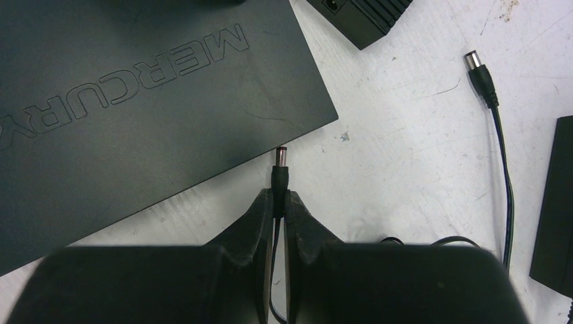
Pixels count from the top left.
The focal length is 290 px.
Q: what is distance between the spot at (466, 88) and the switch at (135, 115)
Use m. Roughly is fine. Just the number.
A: 0.18
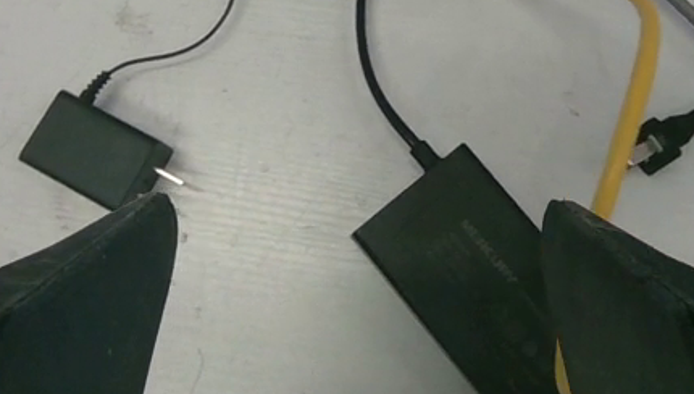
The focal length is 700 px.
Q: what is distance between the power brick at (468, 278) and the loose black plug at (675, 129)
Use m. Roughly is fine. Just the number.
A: 0.11
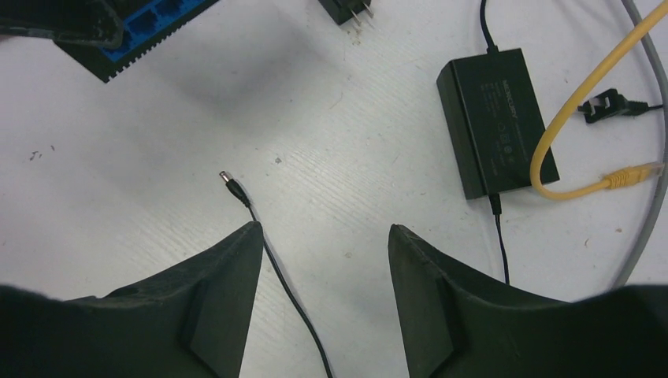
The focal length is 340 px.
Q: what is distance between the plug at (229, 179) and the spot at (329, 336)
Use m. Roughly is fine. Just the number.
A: 0.14
